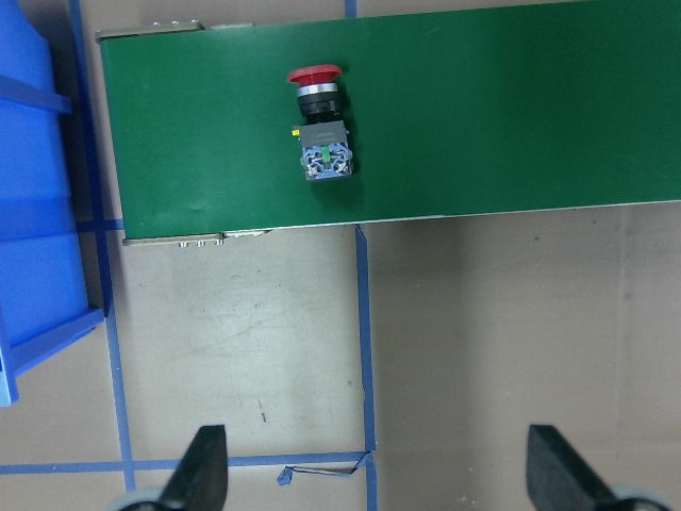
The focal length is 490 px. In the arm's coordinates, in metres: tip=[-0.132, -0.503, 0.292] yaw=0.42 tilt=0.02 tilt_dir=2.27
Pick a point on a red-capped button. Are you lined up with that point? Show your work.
Red-capped button: at (322, 73)
Spot straight below the gripper: (361, 288)
Gap right in the image ≈ -0.027 m
Gap up in the image ≈ 0.173 m
Image right, in the arm's axes = (cos(yaw), sin(yaw)) = (cos(0.42), sin(0.42)) = (0.913, 0.408)
Image up, in the arm's axes = (-sin(yaw), cos(yaw)) = (-0.408, 0.913)
Move = gap right × image right + gap up × image up = -0.027 × (0.913, 0.408) + 0.173 × (-0.408, 0.913) = (-0.095, 0.147) m
New position = tip + move = (-0.132, -0.503) + (-0.095, 0.147) = (-0.227, -0.356) m
Distance to move = √((-0.095)² + 0.147²) = 0.175 m
Lined up (within 0.02 m)? 0.175 ≥ 0.02, so no
